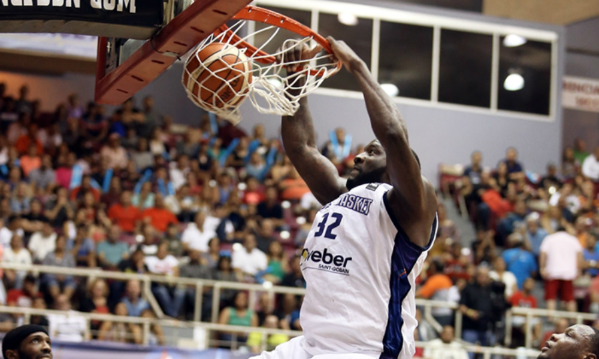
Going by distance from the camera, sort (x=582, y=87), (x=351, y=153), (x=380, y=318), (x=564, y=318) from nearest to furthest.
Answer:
(x=380, y=318)
(x=564, y=318)
(x=351, y=153)
(x=582, y=87)

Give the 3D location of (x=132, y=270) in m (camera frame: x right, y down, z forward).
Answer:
(-2.25, 1.23, 11.15)

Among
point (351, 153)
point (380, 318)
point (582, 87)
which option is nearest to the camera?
point (380, 318)

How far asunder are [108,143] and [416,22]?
7.76m

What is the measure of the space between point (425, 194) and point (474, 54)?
15600 mm

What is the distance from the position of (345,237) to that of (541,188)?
13.3 metres

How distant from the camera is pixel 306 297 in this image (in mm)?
4059

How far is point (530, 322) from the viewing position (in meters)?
11.8

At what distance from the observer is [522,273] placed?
1387 cm

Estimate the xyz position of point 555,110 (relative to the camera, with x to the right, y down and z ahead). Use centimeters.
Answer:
(599, -160, 1941)

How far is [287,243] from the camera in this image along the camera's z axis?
13.2 meters

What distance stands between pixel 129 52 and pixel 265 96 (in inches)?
30.2

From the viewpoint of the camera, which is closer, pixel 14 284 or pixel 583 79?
pixel 14 284

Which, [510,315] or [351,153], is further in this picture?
[351,153]

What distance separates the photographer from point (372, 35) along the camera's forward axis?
1838 cm

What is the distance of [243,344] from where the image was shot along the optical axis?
1062 centimetres

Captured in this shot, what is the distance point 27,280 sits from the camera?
10.5 m

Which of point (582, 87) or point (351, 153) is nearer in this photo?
point (351, 153)

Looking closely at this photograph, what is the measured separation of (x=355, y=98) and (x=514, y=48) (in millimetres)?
4001

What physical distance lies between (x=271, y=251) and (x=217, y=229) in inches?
42.2

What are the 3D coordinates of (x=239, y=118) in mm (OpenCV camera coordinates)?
(-346, -353, 4773)

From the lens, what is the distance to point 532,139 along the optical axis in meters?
19.1

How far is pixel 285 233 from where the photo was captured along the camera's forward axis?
1327 centimetres
